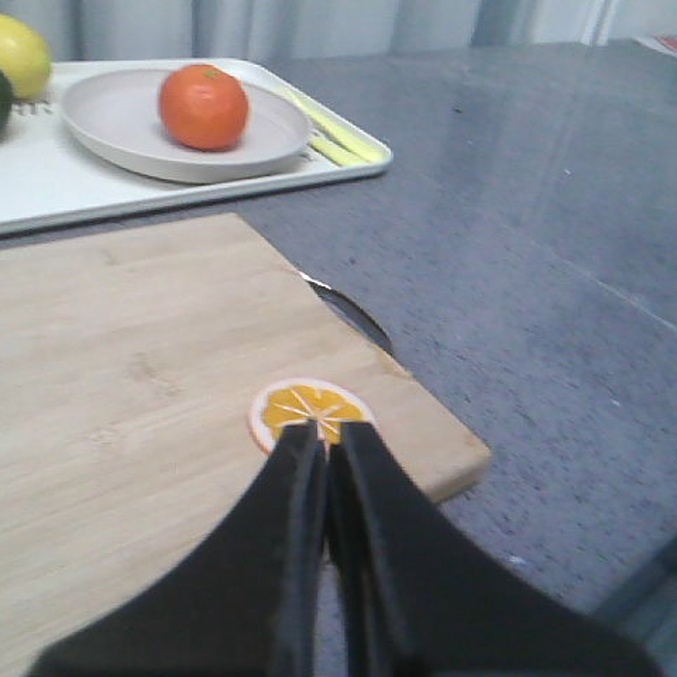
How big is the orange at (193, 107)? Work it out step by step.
Physical size ~ 7.0 cm
Endpoints: (158, 107), (248, 107)
Size in the image = 248 - 158 = 90 px
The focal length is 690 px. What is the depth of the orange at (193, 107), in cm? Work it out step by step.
Distance from the camera = focal length * physical size / size in the image = 690 * 7.0 / 90 = 53.7 cm
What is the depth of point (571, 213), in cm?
59.4
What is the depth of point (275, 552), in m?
0.078
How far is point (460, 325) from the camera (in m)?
0.427
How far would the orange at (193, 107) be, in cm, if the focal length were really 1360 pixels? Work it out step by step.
Distance from the camera = focal length * physical size / size in the image = 1360 * 7.0 / 90 = 105.8 cm
